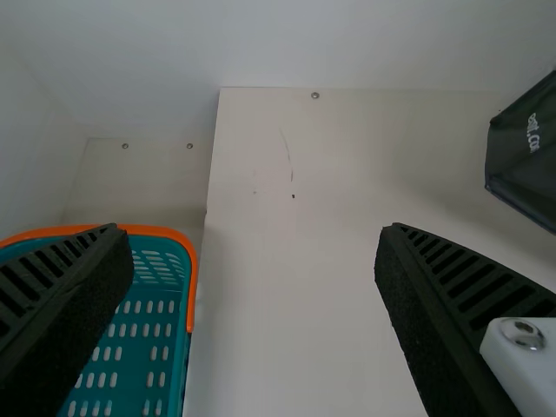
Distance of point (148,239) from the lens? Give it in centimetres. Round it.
Approximately 43 cm.
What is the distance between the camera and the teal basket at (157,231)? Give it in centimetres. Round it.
43 cm, roughly.
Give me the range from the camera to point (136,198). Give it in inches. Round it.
Close to 26 in.
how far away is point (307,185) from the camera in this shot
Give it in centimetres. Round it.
The depth is 51 cm.
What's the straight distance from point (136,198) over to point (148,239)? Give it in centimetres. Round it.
Best guess: 27 cm.
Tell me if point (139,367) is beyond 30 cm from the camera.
yes
